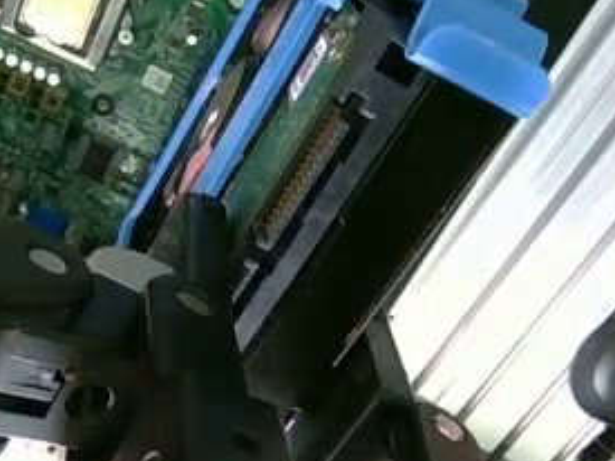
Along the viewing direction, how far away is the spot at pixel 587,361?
Roughly 56.1 centimeters from the viewpoint.
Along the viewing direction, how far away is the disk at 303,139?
Roughly 13.8 centimeters from the viewpoint.
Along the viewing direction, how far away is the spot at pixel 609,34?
Roughly 48.2 centimeters from the viewpoint.
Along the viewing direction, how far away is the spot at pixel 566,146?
Roughly 50.6 centimeters from the viewpoint.
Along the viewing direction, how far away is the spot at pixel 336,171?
Roughly 13.1 centimeters from the viewpoint.
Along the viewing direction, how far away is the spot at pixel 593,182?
Roughly 51.6 centimeters from the viewpoint.
